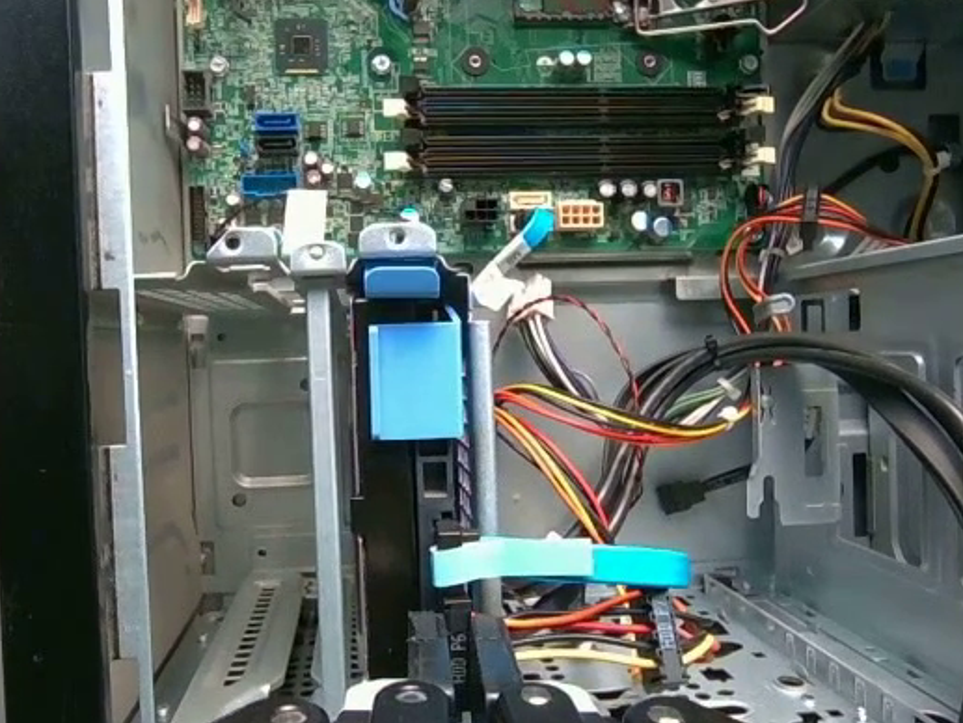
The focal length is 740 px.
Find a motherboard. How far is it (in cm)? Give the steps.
Location: (442, 66)
Opposite edges: (183, 81), (757, 81)
Span in pixels = 757 - 183 = 574 px
Actual span: about 24.1 cm
Depth = focal length * actual span / span in pixels = 740 * 24.1 / 574 = 31.1 cm
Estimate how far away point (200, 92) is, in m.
0.29
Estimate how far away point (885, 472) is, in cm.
26.9
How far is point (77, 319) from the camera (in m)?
0.14
